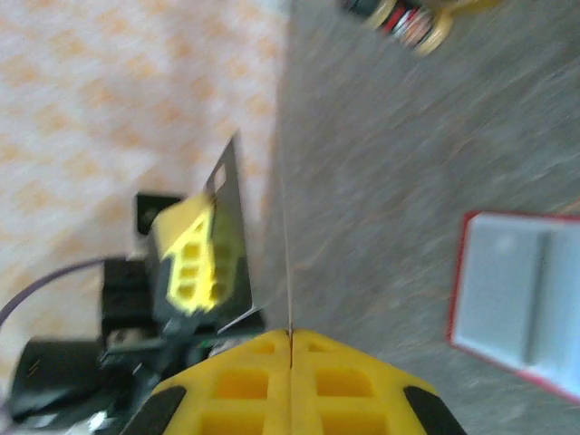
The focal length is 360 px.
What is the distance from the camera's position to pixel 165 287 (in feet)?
0.633

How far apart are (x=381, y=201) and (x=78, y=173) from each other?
0.552m

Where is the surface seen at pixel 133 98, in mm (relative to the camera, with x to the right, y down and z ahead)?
(-311, -226, 684)

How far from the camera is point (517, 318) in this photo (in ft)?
0.737

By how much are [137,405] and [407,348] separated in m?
0.228

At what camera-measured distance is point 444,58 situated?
33.5 centimetres

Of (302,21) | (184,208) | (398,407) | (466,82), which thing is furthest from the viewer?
(302,21)

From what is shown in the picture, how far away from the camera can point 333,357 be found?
7.5 cm

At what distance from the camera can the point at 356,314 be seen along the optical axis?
0.391 meters

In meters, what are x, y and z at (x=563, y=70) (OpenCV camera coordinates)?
(0.180, -0.096, 0.235)

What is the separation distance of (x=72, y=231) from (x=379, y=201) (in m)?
0.549

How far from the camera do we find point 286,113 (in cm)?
69.3

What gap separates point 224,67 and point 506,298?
0.711 meters

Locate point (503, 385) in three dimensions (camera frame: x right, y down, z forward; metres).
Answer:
(0.141, 0.115, 0.235)

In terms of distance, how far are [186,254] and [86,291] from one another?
55.4 cm

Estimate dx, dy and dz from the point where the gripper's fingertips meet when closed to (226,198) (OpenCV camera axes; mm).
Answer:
(-34, -43, 85)

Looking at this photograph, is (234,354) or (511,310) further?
(511,310)

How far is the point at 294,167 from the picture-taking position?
2.006 ft

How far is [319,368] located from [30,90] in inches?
29.77

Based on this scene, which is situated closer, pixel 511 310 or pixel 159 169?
pixel 511 310

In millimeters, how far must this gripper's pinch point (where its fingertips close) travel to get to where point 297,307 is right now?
438

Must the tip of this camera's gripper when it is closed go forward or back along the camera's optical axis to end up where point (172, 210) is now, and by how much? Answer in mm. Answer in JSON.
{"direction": "forward", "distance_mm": 110}

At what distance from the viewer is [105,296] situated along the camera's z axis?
8.60 inches

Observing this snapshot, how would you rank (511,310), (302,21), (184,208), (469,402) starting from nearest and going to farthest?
1. (184,208)
2. (511,310)
3. (469,402)
4. (302,21)

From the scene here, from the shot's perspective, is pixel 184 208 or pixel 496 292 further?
pixel 496 292

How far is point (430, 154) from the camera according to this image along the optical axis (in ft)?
1.082

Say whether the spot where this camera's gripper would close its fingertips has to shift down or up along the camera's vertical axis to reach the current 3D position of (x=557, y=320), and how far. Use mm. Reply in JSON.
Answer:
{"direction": "down", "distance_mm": 26}
